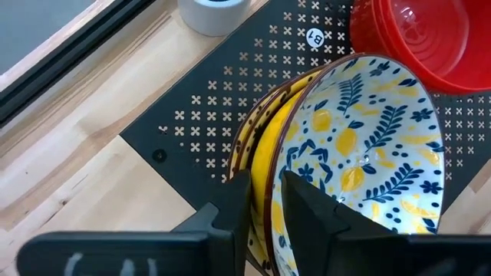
* **distance, fingertips to the top bowl at pixel (369,146):** 84mm
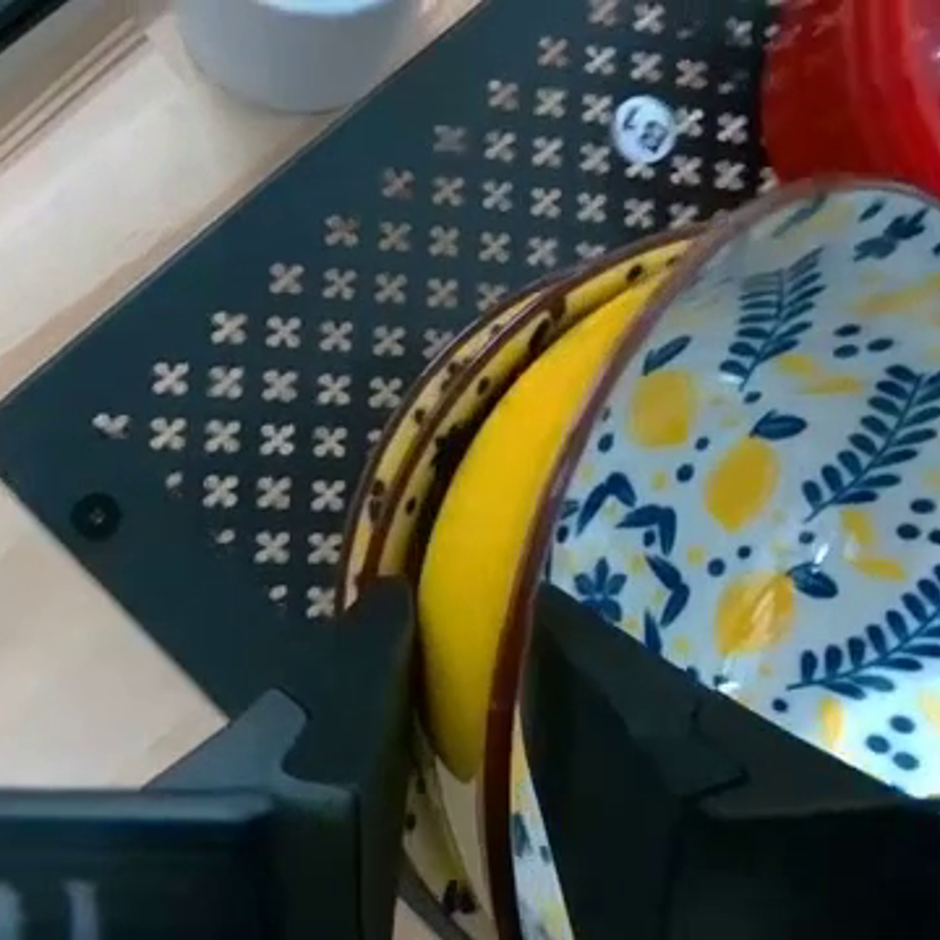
* **distance, fingertips to the top yellow bowl at pixel (810,497):** 82mm
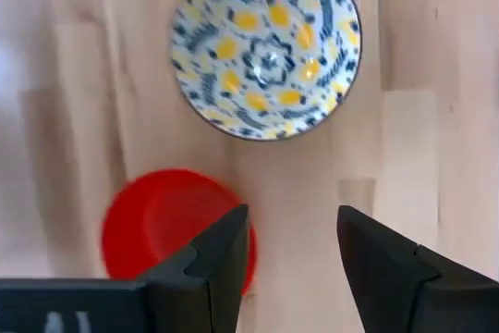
* **distance, fingertips to the red bowl at pixel (158,230):** 204mm
